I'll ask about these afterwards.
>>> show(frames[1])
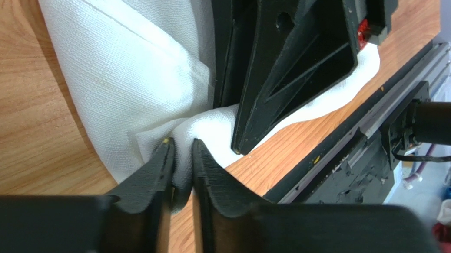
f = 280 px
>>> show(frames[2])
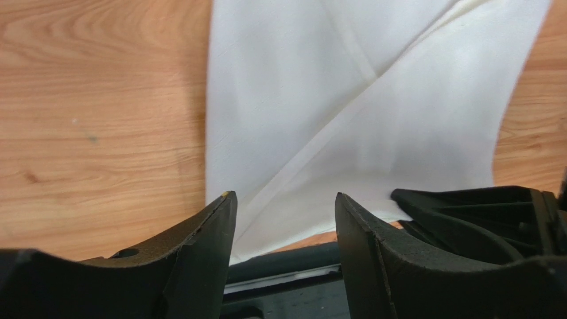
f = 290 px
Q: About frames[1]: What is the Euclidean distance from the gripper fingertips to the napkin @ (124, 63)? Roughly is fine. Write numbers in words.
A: fifty-three millimetres
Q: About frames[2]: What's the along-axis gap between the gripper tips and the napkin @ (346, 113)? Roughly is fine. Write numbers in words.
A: seventy-seven millimetres
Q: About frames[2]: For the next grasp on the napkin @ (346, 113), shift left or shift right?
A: right
